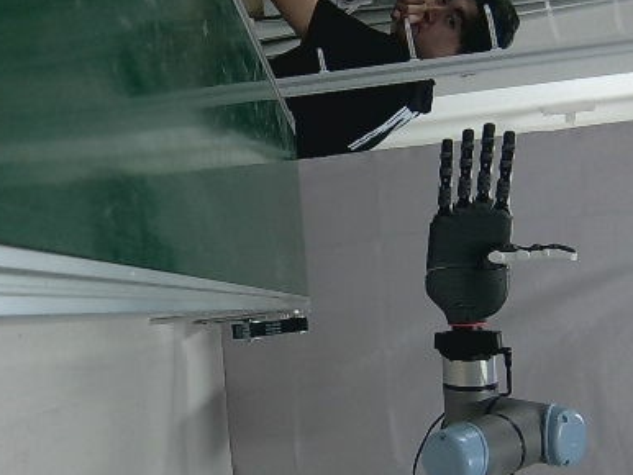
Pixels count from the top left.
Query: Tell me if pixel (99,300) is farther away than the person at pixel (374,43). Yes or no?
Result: no
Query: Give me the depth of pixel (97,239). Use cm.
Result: 27.2 centimetres
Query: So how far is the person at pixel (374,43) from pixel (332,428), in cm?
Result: 80.9 centimetres
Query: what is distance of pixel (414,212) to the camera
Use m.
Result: 1.404 metres
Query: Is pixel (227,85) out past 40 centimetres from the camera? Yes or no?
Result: yes
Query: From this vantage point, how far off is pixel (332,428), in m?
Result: 1.396 metres
